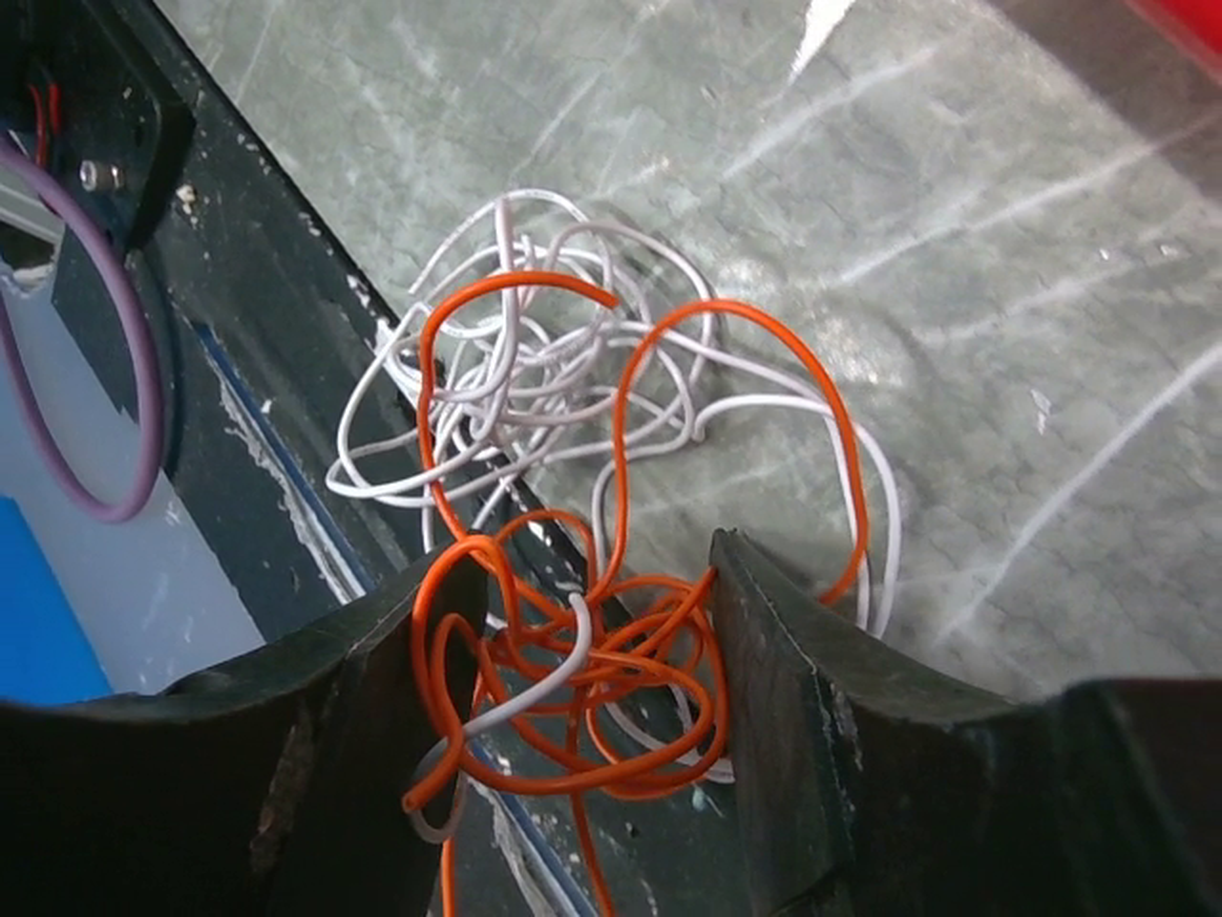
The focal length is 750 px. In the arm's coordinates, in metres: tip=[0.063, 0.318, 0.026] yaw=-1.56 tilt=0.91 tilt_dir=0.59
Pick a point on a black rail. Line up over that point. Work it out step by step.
Black rail: at (270, 325)
Spot straight below the gripper: (642, 532)
Gap right in the image ≈ -0.130 m
Gap up in the image ≈ 0.045 m
Image right, in the arm's axes = (cos(yaw), sin(yaw)) = (cos(-1.56), sin(-1.56)) = (0.011, -1.000)
Image up, in the arm's axes = (-sin(yaw), cos(yaw)) = (1.000, 0.011)
Move = gap right * image right + gap up * image up = -0.130 * (0.011, -1.000) + 0.045 * (1.000, 0.011) = (0.044, 0.130) m
Goal = tip + move = (0.063, 0.318) + (0.044, 0.130) = (0.107, 0.448) m
Distance to move = sqrt(0.044^2 + 0.130^2) = 0.137 m
Lined up before the move (within 0.02 m)? 0.137 >= 0.02, so no
